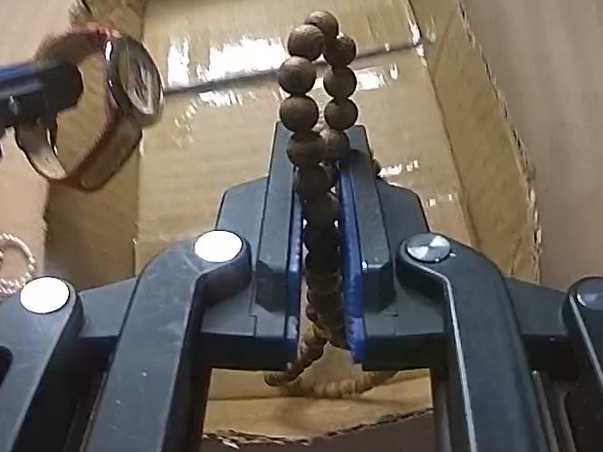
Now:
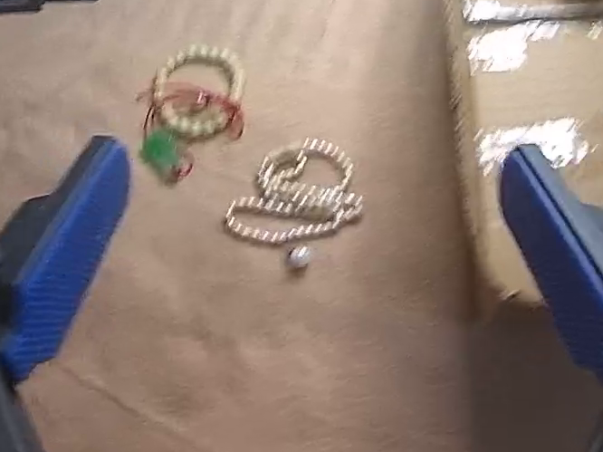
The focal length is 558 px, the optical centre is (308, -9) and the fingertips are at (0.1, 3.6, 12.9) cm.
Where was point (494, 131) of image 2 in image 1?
[152, 217]
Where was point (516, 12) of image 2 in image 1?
[197, 77]
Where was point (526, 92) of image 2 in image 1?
[195, 170]
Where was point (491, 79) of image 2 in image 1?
[157, 158]
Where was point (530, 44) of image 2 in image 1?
[206, 114]
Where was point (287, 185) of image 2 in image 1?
out of view
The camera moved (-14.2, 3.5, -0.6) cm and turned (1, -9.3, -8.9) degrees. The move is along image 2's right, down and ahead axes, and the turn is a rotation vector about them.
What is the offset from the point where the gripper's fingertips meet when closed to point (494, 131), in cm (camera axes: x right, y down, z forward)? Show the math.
Same point in image 1: (152, 217)
Lens distortion: too large to triangulate
Depth ≈ 26.0 cm
Right of the camera ≈ 9.2 cm
Down from the camera ≈ 7.0 cm
Offset = (right, down, depth) - fingertips = (9.2, 7.0, 26.0) - (0.1, 3.6, 12.9) = (9.1, 3.4, 13.1) cm
Would the fingertips close on that exact spot? no
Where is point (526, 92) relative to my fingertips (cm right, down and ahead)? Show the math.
Same point in image 1: (195, 170)
Lens distortion: too large to triangulate
Depth ≈ 27.2 cm
Right of the camera ≈ 11.4 cm
Down from the camera ≈ 5.3 cm
Offset = (right, down, depth) - fingertips = (11.4, 5.3, 27.2) - (0.1, 3.6, 12.9) = (11.3, 1.7, 14.3) cm
Would the fingertips close on that exact spot? no
